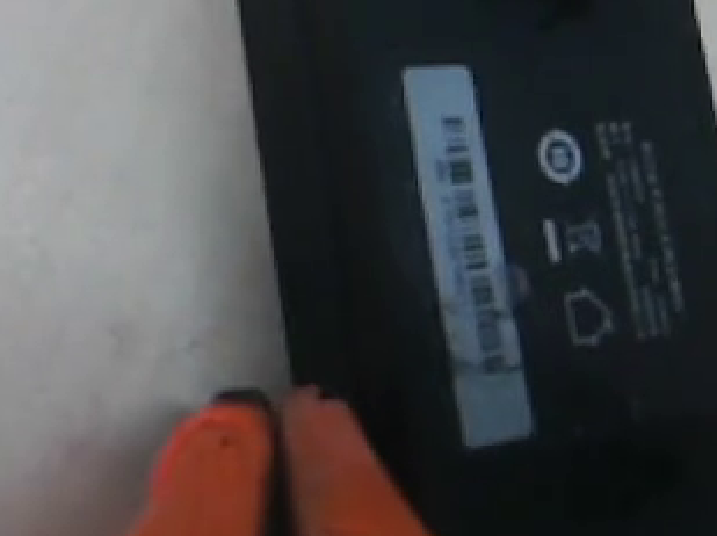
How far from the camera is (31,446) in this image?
11.8cm

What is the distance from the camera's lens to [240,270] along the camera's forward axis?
0.132 meters

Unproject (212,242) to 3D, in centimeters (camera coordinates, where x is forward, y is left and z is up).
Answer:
(13.1, 1.7, 0.3)

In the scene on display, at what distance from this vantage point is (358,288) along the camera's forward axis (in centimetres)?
12.0

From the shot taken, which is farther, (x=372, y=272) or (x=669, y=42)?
(x=669, y=42)

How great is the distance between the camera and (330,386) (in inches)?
4.96

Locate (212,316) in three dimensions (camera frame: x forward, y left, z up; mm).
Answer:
(130, 17, -6)

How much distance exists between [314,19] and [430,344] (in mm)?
37

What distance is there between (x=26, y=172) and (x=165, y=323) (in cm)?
2.3

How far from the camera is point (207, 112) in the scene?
0.132m

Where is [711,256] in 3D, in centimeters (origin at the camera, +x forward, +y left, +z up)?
(13.8, -4.1, 0.2)

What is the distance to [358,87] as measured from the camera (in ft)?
0.385

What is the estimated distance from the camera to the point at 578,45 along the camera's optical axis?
0.132 meters

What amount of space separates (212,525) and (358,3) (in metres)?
0.057

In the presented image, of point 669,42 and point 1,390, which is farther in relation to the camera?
point 669,42

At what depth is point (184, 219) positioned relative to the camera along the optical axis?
0.130m

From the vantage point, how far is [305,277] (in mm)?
128

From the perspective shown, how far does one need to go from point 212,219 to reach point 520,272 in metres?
0.035

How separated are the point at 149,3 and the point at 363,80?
0.100ft
